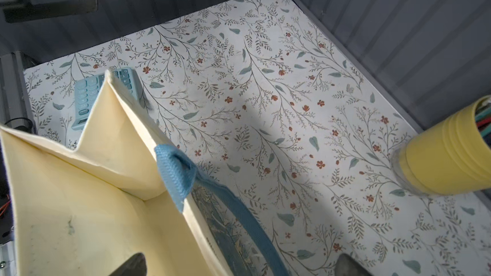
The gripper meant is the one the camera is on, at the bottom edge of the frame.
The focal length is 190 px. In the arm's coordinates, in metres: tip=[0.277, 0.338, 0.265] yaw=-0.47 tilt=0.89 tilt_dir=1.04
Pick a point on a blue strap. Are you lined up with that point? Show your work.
Blue strap: at (178, 169)
Going straight down, the gripper lands at: (233, 253)
Gap right in the picture ~ -0.041 m
Gap up in the picture ~ 0.048 m
Picture right, in the arm's axes = (cos(yaw), sin(yaw)) = (cos(-0.47), sin(-0.47)) = (0.892, -0.453)
Picture up, in the arm's axes = (-sin(yaw), cos(yaw)) = (0.453, 0.892)
Move = gap right * picture right + gap up * picture up = -0.041 * (0.892, -0.453) + 0.048 * (0.453, 0.892) = (-0.015, 0.061) m
New position = tip + move = (0.277, 0.338) + (-0.015, 0.061) = (0.262, 0.399) m
Length of the move = sqrt((-0.015)**2 + 0.061**2) = 0.063 m
Lined up (within 0.02 m)? 0.063 >= 0.02, so no
